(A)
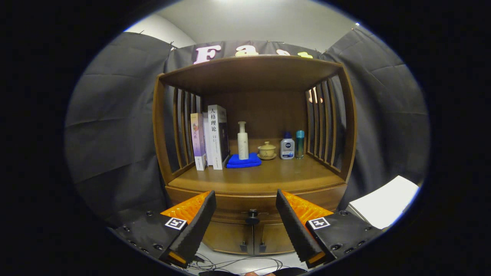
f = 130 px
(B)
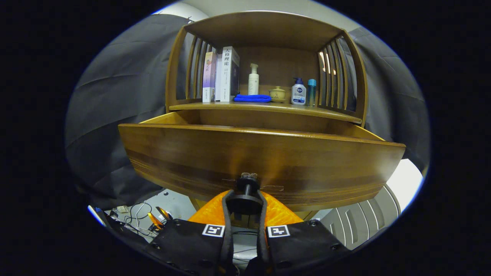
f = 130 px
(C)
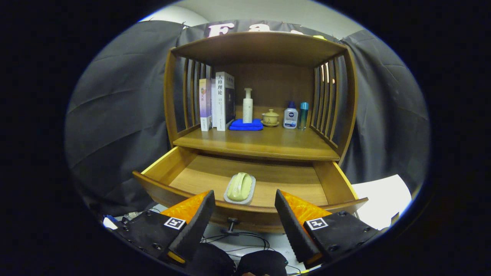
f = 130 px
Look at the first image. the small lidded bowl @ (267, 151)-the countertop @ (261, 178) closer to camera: The countertop.
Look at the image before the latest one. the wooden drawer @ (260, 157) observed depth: 13.4 cm.
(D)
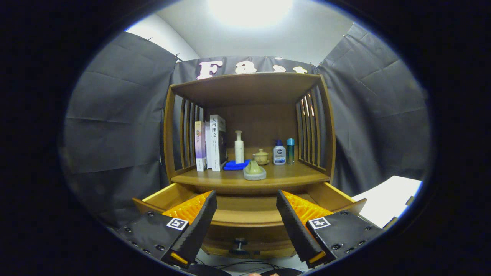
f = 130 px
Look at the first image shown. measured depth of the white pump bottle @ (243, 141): 53.3 cm.
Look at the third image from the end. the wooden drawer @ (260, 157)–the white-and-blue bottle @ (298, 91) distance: 47.0 cm.
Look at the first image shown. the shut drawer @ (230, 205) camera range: 29.2 cm.
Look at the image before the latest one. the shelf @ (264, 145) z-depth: 36.8 cm.
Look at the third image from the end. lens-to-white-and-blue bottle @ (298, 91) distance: 46.5 cm.
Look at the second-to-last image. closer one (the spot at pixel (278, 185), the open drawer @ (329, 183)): The open drawer @ (329, 183).
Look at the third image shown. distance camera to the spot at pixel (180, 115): 89.0 cm.
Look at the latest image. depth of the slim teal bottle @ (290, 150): 60.1 cm.
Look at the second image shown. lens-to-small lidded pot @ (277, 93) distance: 48.1 cm.
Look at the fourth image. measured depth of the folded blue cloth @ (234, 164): 53.9 cm.
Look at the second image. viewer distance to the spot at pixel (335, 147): 11.4 cm.
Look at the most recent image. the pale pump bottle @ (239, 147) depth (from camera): 60.2 cm.
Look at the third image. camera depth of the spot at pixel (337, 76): 28.1 cm.
